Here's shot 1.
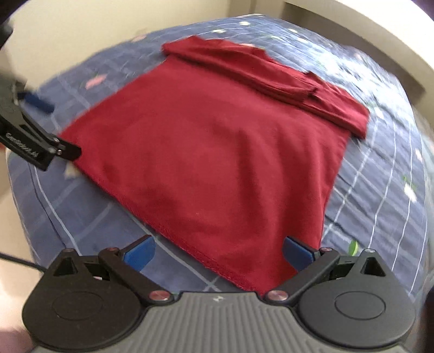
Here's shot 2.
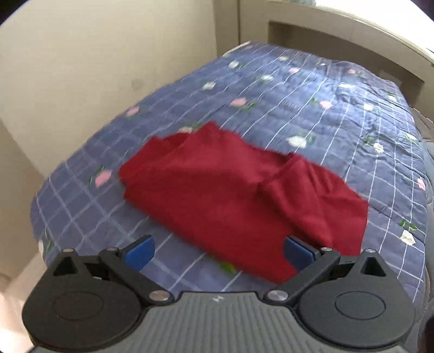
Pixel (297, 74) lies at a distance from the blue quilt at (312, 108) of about 292 millimetres.
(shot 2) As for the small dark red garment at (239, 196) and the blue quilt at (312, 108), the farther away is the blue quilt.
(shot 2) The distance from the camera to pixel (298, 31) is 1375 millimetres.
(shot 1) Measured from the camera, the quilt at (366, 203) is 240 millimetres away.
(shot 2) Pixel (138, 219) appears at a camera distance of 361 millimetres.
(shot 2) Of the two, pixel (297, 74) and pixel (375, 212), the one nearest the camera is pixel (375, 212).
